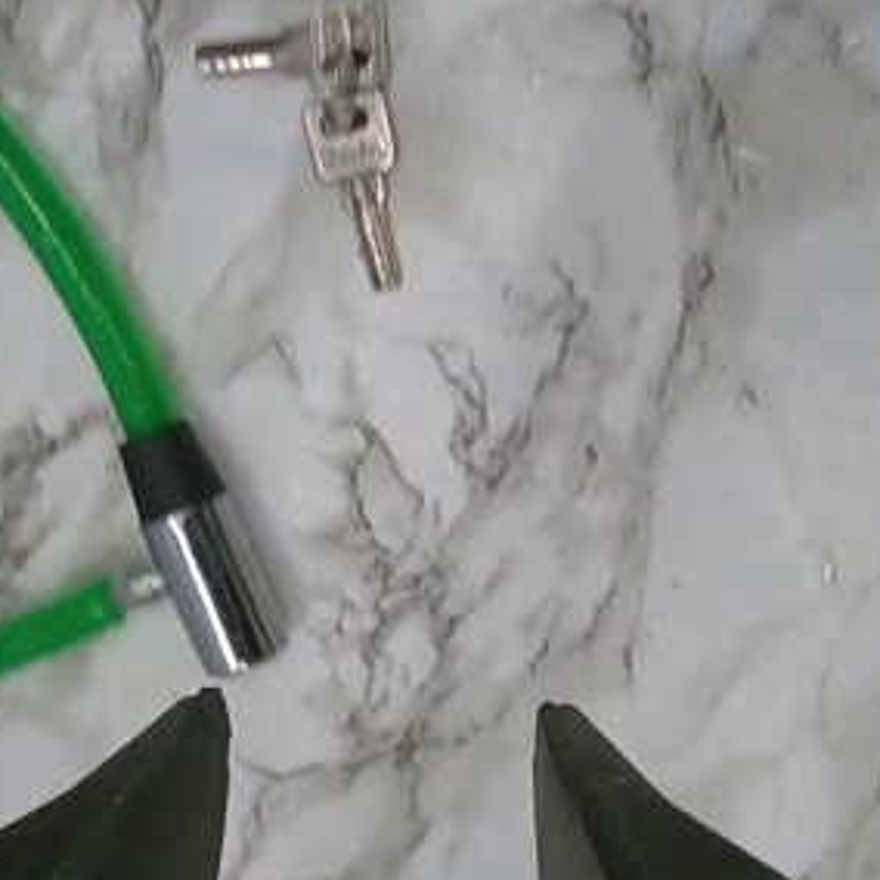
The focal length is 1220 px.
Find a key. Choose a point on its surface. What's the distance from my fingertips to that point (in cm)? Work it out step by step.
Where the fingertips would meet: at (380, 732), depth ~ 14.9 cm
Key: at (351, 137), depth ~ 25.6 cm
Forward = object depth - fingertip depth = 25.6 - 14.9 = 10.7 cm
Right of the fingertips ~ -1.1 cm
Down from the fingertips ~ -11.2 cm
Distance = sqrt(forward**2 + right**2 + down**2) = sqrt(10.7**2 + (-1.1)**2 + (-11.2)**2) = 15.5 cm
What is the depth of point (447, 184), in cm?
25.8
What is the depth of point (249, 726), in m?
0.308
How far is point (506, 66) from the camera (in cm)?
24.9
